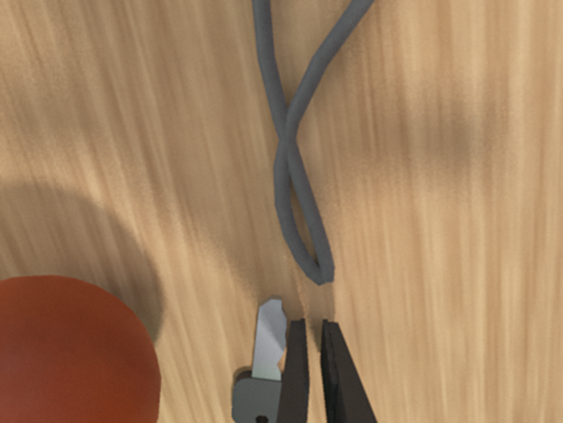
estimated depth of the ball at column 73, row 355 ... 9cm
viewer distance to the key at column 266, row 368 ... 13cm
deeper object, the spot at column 118, row 419 vs the spot at column 348, row 260 ... The spot at column 348, row 260
